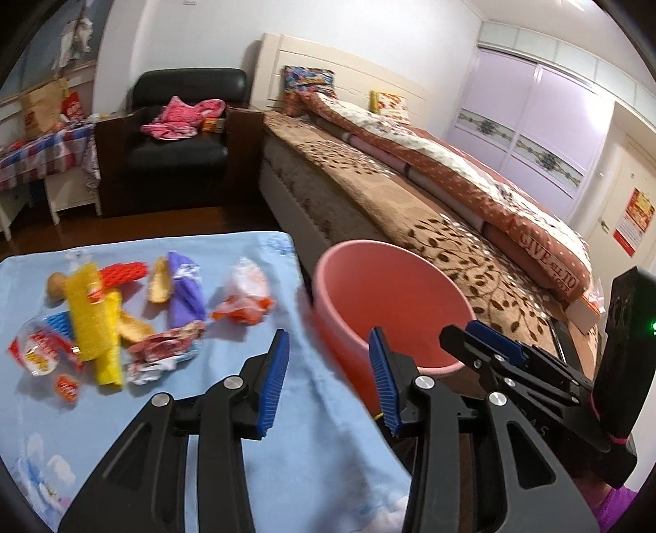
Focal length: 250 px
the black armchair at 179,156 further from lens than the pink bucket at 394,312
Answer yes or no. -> Yes.
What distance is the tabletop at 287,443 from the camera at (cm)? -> Approximately 16.9 centimetres.
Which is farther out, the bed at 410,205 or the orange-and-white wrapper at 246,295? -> The bed.
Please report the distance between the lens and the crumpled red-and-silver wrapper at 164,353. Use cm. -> Approximately 17.7 centimetres.
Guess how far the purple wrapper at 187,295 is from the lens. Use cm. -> Approximately 22.5 centimetres.
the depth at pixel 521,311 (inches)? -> Approximately 14.3 inches.
